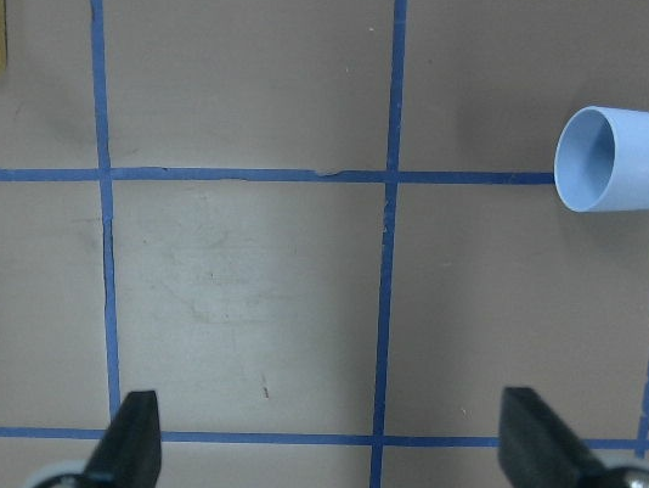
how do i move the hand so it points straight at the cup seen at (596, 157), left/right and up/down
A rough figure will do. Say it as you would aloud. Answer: right by twenty-three centimetres, up by six centimetres
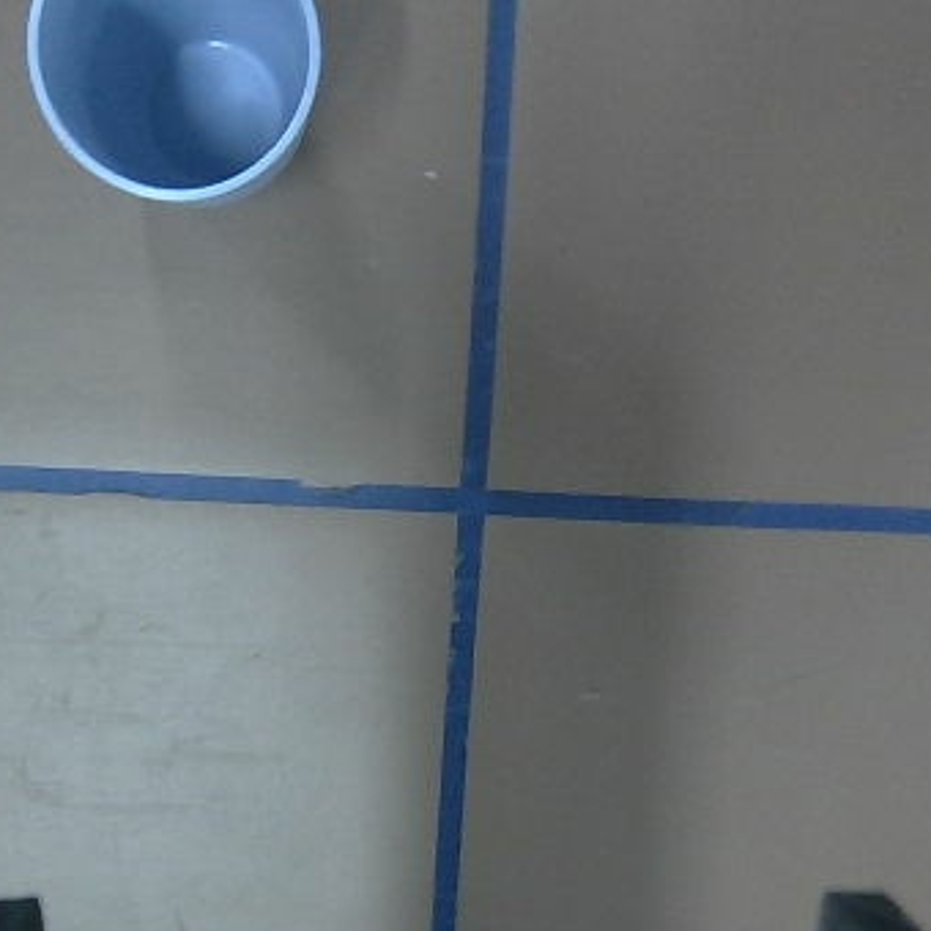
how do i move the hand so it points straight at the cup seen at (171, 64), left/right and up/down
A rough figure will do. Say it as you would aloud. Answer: left by eight centimetres, up by sixteen centimetres
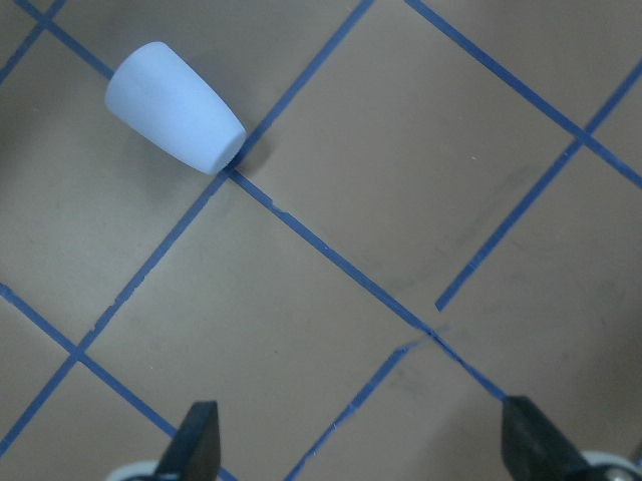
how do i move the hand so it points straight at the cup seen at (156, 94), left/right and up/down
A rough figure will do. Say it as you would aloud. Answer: left by fifteen centimetres, up by sixteen centimetres
